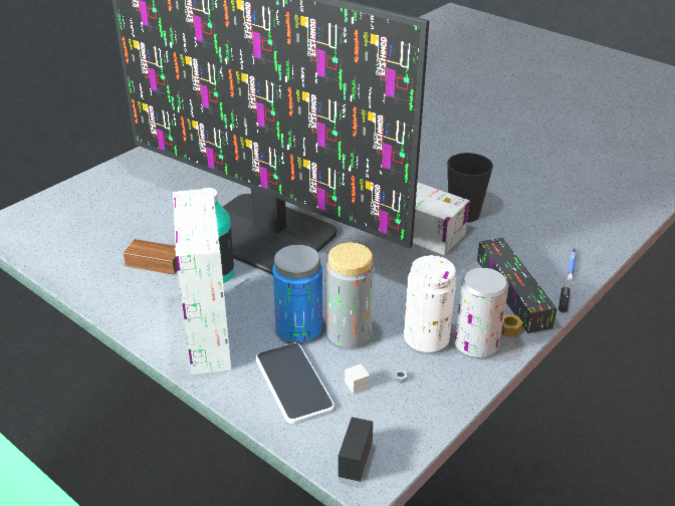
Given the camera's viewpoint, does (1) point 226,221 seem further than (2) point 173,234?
No

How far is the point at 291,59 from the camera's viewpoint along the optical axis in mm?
1231

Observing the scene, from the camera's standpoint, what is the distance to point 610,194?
5.216 ft

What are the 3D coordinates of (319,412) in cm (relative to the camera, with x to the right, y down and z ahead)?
(-2.4, 21.5, 112.8)

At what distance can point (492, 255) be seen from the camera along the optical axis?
136.0 cm

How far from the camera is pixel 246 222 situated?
1487mm

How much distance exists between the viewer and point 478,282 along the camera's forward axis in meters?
1.173

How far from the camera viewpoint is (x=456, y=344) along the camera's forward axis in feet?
4.056

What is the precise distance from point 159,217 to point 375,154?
480 millimetres

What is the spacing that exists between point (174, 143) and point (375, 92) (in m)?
0.458

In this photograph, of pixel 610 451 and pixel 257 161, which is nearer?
pixel 257 161

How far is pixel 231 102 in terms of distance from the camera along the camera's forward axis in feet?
4.419

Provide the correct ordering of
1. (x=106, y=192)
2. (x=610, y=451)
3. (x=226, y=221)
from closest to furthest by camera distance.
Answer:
(x=226, y=221)
(x=106, y=192)
(x=610, y=451)

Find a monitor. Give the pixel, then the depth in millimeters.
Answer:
(283,110), 1291 millimeters

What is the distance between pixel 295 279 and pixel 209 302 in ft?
0.423

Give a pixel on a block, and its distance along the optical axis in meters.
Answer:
(357, 378), 1.155 meters

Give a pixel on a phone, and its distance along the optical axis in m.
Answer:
(294,383), 1.171 m

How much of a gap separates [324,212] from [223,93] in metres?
0.251

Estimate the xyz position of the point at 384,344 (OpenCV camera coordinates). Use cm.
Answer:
(7.0, 13.7, 124.7)

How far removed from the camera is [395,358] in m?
1.223
